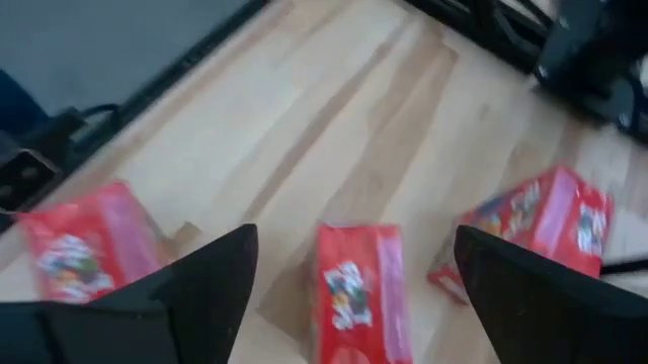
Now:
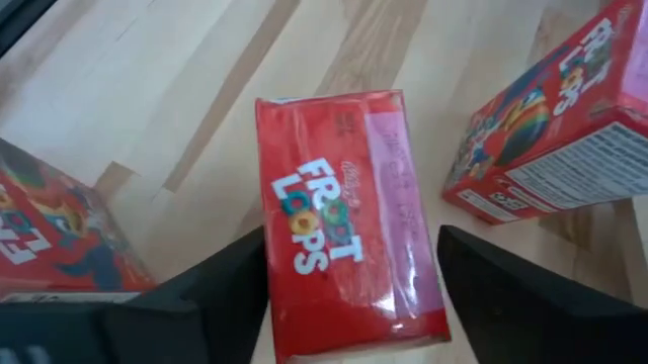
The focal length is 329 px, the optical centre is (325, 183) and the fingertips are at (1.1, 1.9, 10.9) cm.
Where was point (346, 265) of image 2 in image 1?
[365, 327]
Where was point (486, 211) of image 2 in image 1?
[458, 294]
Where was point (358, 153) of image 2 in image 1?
[373, 262]
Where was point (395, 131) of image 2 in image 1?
[394, 251]
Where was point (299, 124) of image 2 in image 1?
[341, 241]
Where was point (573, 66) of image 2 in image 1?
[517, 206]
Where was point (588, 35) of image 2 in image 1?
[528, 188]
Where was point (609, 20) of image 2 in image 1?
[538, 185]
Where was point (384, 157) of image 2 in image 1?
[387, 266]
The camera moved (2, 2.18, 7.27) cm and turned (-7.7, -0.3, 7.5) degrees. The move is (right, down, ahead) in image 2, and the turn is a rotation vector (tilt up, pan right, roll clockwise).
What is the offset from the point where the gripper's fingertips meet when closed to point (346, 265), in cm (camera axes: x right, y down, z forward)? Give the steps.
In image 1: (365, 327)
Lens distortion: small
Corrected for the turn = (365, 327) rotated by (7.7, 0.3, -7.5) degrees = (380, 271)
Disparity in x = 380 − 346 = 34 px
Pixels from centre = 380 − 325 = 55 px
Depth = (focal length × move right − pixels from centre × move ahead) ÷ disparity = (329 × 2 − 55 × 7.27) ÷ 34 = (658 − 399.85) ÷ 34 = 258.15 ÷ 34 = 7.6 cm
Right of the camera = (x − centre x) × depth ÷ focal length = (346 − 325) × 7.6 ÷ 329 = 0.5 cm
Down from the camera = (y − centre y) × depth ÷ focal length = (265 − 183) × 7.6 ÷ 329 = 1.9 cm
Offset = (right, down, depth) − fingertips = (0.5, 1.9, 7.6) − (1.1, 1.9, 10.9) = (-0.6, 0.0, -3.3) cm
Between the fingers? maybe
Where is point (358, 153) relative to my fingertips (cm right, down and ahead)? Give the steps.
In image 1: (373, 262)
Lens distortion: small
Corrected for the turn = (373, 262) rotated by (7.7, 0.3, -7.5) degrees = (381, 210)
Disparity in y = 210 − 153 = 57 px
Pixels from centre = 210 − 183 = 27 px
Depth = (focal length × move down − pixels from centre × move ahead) ÷ disparity = (329 × 2.18 − 27 × 7.27) ÷ 57 = (717.22 − 196.29) ÷ 57 = 520.93 ÷ 57 = 9.1 cm
Right of the camera = (x − centre x) × depth ÷ focal length = (358 − 325) × 9.1 ÷ 329 = 0.9 cm
Down from the camera = (y − centre y) × depth ÷ focal length = (153 − 183) × 9.1 ÷ 329 = -0.8 cm
Offset = (right, down, depth) − fingertips = (0.9, -0.8, 9.1) − (1.1, 1.9, 10.9) = (-0.2, -2.7, -1.8) cm
Between the fingers? no
